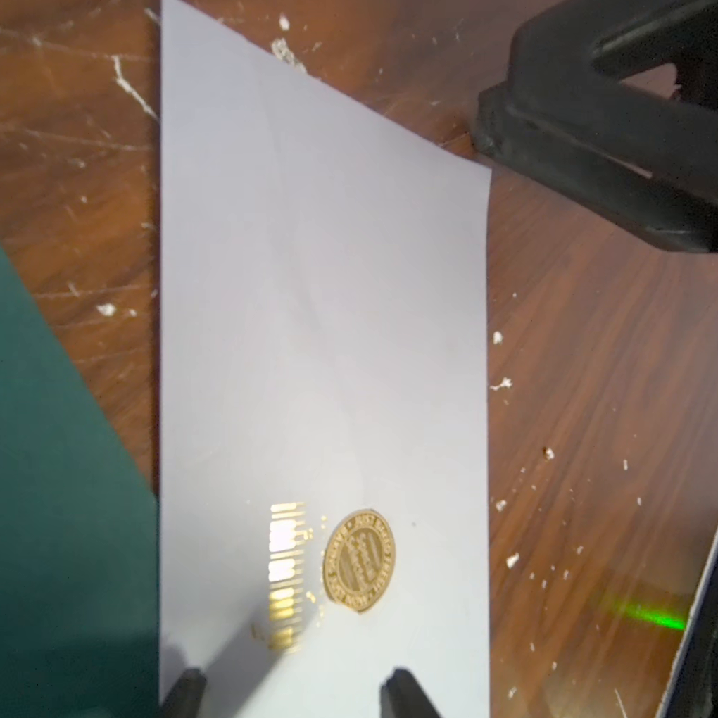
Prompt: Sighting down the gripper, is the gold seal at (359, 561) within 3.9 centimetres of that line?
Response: Yep.

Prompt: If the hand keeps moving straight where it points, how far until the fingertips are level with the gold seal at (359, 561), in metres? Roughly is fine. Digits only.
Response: 0.03

